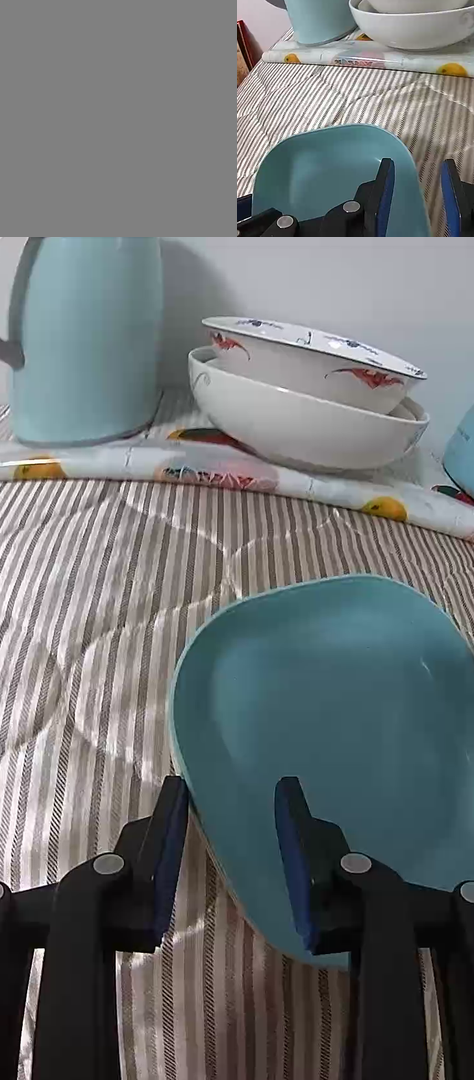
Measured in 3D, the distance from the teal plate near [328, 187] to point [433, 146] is 0.105 m.
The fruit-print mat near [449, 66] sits 0.229 m from the camera.
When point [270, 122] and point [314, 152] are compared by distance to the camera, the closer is point [314, 152].
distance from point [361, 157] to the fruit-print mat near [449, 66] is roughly 0.144 m
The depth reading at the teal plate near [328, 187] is 0.188 m.
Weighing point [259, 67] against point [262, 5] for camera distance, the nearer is point [259, 67].
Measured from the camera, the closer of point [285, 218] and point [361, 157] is point [285, 218].
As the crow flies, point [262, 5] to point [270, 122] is 0.433 m.
